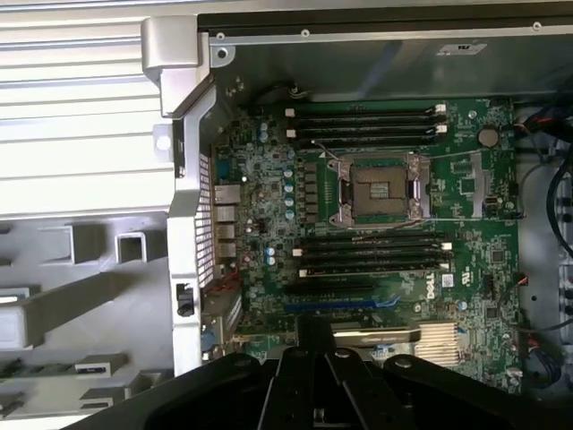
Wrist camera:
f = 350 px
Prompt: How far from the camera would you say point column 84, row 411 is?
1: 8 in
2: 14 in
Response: 2

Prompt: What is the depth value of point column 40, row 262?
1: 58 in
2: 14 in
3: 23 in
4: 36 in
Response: 2

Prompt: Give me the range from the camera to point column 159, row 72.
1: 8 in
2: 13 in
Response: 1

